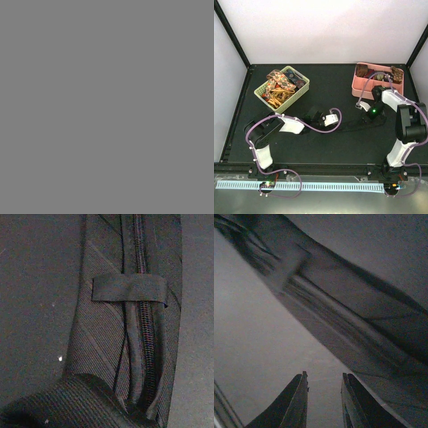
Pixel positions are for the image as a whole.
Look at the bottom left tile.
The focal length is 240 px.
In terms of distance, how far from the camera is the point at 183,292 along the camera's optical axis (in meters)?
0.14

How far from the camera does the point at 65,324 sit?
0.424 feet

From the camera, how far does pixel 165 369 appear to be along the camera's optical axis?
114 millimetres

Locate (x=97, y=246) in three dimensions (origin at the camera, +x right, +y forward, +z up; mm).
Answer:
(-6, 146, 46)

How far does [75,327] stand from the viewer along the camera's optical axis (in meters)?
0.12

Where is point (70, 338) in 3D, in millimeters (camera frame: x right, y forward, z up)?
(-20, 125, -9)

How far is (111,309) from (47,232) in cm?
7.5

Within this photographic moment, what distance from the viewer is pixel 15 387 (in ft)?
0.37

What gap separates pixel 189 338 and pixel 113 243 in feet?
0.24

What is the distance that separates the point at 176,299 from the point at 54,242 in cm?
8.5

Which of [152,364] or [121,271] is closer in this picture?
[152,364]

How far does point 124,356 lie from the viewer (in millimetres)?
117

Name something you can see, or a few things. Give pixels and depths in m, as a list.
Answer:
- long black fabric necktie (97, 335): 0.122 m

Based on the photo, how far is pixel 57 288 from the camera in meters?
0.14

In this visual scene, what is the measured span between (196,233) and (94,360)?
10.6cm

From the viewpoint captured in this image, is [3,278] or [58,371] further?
[3,278]

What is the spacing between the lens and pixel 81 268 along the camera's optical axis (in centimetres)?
14.4
